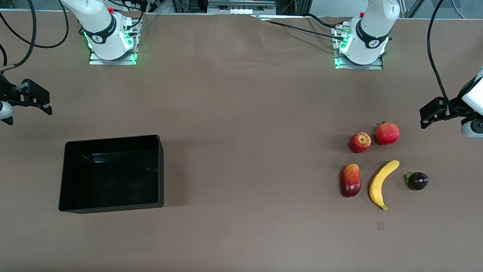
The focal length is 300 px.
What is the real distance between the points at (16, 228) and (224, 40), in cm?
105.4
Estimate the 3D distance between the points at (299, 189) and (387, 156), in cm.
36.0
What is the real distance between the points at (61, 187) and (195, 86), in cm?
61.6
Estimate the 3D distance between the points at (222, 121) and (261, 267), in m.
0.553
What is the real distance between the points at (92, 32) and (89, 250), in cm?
79.4
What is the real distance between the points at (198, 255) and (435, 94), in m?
1.114
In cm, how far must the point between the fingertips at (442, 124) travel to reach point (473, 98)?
21.5
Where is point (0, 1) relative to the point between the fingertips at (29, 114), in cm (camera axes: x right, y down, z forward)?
10.1, -14.2, -21.8
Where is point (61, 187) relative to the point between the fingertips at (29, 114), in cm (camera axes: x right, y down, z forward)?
-9.3, 18.8, 29.4
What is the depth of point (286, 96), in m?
1.209
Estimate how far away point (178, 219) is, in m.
1.054
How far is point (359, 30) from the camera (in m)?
1.151
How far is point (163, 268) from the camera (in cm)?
100.0
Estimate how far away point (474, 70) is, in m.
1.249
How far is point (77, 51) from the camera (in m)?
1.269
